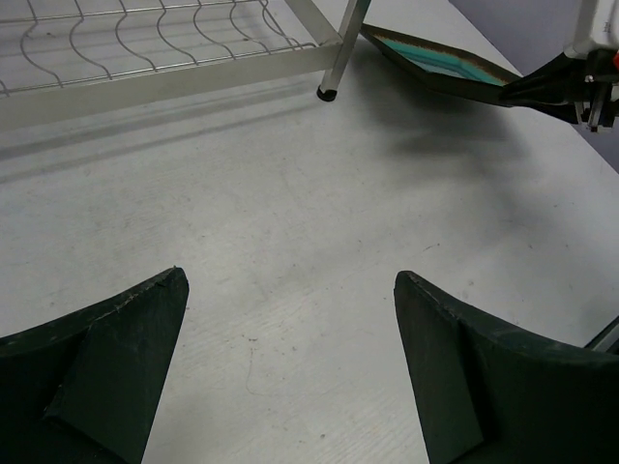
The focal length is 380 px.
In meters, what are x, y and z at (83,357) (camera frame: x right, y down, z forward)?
(-0.048, 0.027, 0.082)

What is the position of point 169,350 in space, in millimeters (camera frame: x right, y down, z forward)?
(-47, 41, 134)

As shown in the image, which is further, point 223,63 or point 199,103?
point 199,103

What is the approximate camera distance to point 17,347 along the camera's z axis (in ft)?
0.241

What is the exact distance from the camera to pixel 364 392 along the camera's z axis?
29.8 centimetres

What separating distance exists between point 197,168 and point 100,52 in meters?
0.176

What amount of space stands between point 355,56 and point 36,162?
1.262ft

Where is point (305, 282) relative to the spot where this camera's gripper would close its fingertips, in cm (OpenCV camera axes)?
(0.8, 2.4, 18.0)

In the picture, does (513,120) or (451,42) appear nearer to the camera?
(513,120)

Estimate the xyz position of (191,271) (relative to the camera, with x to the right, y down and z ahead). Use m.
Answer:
(-0.090, 0.029, 0.310)

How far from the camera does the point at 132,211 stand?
1.057 feet

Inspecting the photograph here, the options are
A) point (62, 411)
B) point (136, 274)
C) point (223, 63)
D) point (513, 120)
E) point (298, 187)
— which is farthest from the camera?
point (513, 120)

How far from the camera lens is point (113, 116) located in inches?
14.24

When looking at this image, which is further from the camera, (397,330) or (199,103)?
(199,103)

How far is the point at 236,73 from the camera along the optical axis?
338 millimetres

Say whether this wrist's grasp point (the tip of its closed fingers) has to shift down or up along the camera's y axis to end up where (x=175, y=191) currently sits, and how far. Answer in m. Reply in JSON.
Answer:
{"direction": "up", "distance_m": 0.056}

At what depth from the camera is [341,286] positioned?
33.7 cm

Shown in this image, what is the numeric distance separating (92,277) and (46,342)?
0.239 meters

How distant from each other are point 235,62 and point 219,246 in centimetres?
16.0

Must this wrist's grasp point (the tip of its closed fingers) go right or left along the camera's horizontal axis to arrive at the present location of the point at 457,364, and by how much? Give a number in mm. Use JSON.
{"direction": "right", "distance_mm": 42}

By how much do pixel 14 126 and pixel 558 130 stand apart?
628 millimetres

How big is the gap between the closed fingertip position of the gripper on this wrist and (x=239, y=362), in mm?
164

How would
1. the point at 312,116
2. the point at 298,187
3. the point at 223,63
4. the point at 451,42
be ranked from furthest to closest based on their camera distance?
the point at 451,42 > the point at 312,116 > the point at 298,187 > the point at 223,63

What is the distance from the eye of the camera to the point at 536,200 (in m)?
0.450

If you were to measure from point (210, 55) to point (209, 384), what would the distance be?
0.353 m

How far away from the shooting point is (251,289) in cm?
31.6

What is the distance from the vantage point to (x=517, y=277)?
1.274ft
